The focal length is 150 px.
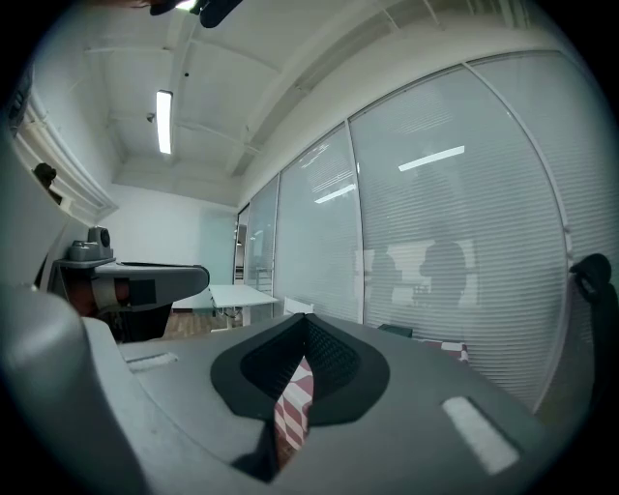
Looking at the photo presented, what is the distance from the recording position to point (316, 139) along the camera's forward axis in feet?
4.01

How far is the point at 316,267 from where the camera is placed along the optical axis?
109.8 centimetres

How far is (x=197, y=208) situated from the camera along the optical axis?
2.57m

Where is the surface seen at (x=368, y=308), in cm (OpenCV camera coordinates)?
(34.0, 36.3, 75.6)

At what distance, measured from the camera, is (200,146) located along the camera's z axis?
2.11 meters

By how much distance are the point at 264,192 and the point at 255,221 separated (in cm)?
45.4

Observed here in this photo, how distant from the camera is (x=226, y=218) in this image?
9.721 ft

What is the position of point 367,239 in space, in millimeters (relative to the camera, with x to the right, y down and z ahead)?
(339, -32, 817)

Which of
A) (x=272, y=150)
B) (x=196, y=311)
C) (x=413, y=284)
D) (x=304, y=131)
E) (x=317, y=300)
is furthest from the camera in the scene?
(x=196, y=311)

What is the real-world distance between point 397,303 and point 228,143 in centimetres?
334.0

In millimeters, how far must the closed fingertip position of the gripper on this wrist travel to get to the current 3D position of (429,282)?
718

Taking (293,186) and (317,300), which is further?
(293,186)

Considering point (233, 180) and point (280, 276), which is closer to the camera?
point (280, 276)

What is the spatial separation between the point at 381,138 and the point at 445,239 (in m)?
0.72

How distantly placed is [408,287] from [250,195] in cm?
266.7

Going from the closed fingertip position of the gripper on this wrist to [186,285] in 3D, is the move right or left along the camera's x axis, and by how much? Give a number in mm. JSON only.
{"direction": "left", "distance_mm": 99}

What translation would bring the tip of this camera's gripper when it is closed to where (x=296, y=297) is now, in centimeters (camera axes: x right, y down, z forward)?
(-10.1, 40.8, 113.3)

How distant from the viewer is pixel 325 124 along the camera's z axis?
1166mm

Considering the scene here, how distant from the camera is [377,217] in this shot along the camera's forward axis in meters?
0.78

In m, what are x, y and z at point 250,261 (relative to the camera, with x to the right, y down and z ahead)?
(-0.896, 0.255, 2.138)

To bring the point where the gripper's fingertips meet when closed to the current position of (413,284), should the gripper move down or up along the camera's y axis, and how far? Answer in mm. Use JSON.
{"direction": "down", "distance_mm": 138}

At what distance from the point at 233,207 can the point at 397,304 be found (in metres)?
3.46

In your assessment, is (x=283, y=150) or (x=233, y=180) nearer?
(x=283, y=150)

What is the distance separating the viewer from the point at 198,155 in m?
2.31

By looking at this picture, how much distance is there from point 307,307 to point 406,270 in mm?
653

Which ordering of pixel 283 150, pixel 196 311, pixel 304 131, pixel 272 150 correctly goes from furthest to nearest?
pixel 196 311
pixel 272 150
pixel 283 150
pixel 304 131

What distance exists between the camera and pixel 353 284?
0.85m
